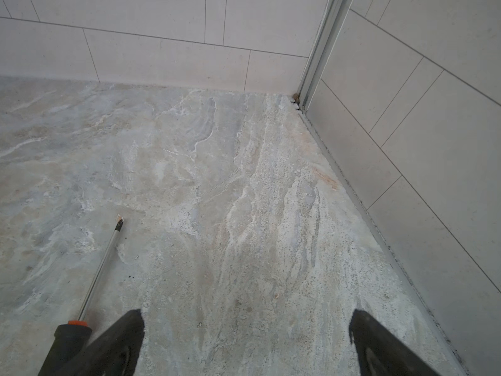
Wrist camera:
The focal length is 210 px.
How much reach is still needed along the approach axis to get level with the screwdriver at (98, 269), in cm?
9.6 centimeters
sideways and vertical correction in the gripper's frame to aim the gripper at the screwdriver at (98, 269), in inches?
left: 5.7 inches / down: 2.5 inches
